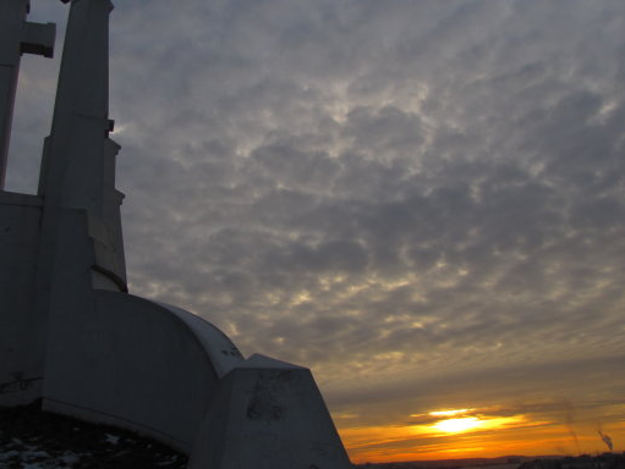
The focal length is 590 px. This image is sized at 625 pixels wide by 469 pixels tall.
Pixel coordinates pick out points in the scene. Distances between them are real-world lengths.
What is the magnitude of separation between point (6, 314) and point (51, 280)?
1534 mm

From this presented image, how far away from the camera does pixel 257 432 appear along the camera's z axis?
254 inches

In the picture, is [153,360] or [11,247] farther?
[11,247]

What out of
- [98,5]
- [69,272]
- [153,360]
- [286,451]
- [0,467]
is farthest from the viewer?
[98,5]

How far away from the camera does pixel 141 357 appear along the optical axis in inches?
398

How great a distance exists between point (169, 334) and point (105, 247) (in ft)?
11.1

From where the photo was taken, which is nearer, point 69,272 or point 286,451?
point 286,451

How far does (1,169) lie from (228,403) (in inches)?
376

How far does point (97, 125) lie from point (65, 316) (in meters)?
4.58

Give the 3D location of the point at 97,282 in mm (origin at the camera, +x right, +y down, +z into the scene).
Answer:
(-4191, 942, 11350)

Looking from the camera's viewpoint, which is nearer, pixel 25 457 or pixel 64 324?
pixel 25 457

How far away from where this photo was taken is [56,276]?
11.7m

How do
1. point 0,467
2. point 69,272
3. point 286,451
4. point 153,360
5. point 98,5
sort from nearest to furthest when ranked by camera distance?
1. point 286,451
2. point 0,467
3. point 153,360
4. point 69,272
5. point 98,5

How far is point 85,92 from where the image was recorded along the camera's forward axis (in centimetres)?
1354

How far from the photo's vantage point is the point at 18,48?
46.8 feet

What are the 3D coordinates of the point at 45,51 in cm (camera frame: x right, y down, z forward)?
(-687, -471, 1482)

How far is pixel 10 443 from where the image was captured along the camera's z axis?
9.23 m

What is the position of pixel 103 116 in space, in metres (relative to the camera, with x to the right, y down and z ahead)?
(-4.87, -2.75, 13.49)

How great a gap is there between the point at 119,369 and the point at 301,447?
202 inches

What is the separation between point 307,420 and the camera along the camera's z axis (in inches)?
266

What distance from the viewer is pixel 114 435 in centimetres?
980

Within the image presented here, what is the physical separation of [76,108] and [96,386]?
6.45 m

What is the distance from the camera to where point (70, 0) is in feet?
51.9
